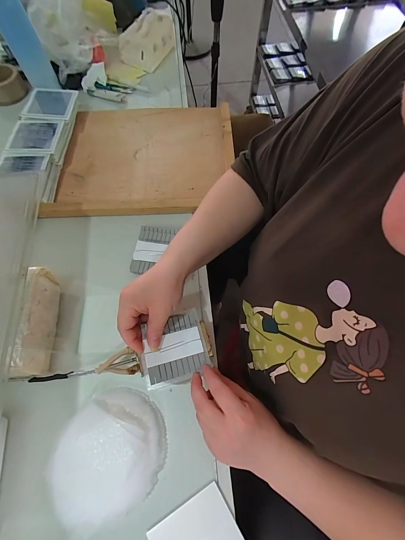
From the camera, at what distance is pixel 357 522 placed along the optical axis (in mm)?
258

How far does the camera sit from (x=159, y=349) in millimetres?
350

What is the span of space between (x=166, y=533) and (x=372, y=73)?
1.692ft

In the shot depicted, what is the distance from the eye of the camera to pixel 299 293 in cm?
26.7

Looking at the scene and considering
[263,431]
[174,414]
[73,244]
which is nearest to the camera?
[263,431]

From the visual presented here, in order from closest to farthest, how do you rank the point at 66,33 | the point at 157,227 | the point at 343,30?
the point at 157,227
the point at 66,33
the point at 343,30

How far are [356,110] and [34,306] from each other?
0.433 meters

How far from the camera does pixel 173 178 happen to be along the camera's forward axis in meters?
0.536

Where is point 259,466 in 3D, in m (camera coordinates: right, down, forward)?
(0.065, 0.223, 0.295)

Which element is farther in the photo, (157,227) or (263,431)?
(157,227)

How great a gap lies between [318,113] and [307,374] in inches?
10.25

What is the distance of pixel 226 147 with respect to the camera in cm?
55.2

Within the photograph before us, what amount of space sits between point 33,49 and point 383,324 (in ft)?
2.739

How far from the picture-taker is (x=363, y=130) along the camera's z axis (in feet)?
0.697

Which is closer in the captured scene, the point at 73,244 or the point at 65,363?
the point at 65,363

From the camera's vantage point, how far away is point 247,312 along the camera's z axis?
1.221 feet

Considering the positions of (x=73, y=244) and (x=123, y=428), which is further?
(x=73, y=244)

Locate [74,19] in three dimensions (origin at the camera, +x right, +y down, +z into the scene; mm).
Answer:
(-319, -626, 649)

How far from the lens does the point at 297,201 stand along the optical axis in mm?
274

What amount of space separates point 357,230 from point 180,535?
0.394 meters

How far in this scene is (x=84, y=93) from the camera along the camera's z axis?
67.4 cm

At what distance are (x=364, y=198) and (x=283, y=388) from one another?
8.21 inches

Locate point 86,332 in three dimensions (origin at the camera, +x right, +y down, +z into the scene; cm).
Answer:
(-18.5, 10.0, 41.5)
